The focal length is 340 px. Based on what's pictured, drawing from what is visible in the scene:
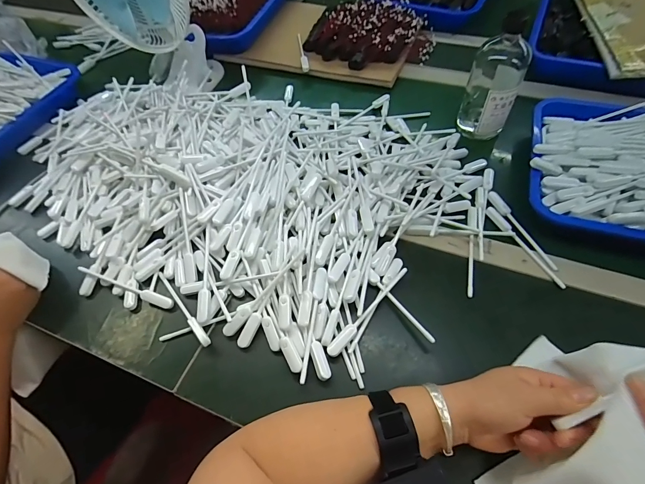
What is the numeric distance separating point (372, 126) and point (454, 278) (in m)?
0.317

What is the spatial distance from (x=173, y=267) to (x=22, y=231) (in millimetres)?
293

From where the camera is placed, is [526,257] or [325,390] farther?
[526,257]

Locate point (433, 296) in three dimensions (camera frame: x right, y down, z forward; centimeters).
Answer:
(13.9, 7.0, 42.4)

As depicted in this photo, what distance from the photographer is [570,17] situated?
72.5 cm

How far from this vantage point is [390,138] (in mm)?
602

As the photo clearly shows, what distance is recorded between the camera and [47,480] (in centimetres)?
51.6

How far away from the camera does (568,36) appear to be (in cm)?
66.5

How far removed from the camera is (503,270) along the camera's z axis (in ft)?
1.470

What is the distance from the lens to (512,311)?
0.417 meters

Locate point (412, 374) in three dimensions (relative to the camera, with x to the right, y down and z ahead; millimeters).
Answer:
(102, 151, 378)

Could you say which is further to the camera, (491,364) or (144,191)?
(144,191)

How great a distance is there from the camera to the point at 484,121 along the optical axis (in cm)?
56.8

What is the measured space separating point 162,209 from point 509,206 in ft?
1.655

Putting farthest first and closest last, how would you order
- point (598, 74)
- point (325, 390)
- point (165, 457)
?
point (165, 457) → point (598, 74) → point (325, 390)

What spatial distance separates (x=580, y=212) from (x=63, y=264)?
0.730 metres

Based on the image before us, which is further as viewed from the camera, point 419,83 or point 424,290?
point 419,83

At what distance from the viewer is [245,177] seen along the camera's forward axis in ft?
1.693

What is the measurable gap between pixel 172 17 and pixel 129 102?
0.164 m

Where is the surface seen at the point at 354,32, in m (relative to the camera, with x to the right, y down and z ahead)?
(0.067, -0.435, 0.744)

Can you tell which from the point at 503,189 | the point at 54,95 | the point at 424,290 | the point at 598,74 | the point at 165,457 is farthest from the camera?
the point at 165,457

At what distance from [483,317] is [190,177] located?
1.429 ft

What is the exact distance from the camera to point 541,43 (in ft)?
2.266
